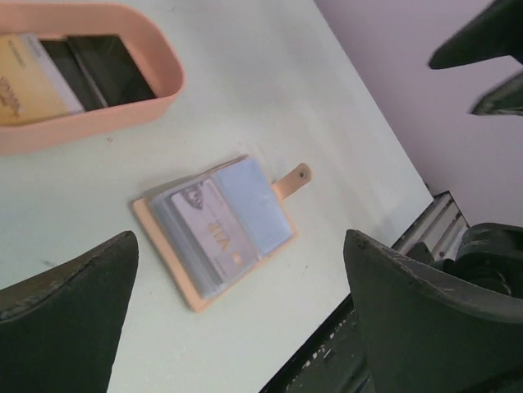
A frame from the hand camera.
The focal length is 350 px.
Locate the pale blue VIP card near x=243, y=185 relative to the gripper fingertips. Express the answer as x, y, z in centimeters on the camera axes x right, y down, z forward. (0.1, -3.0, 21.1)
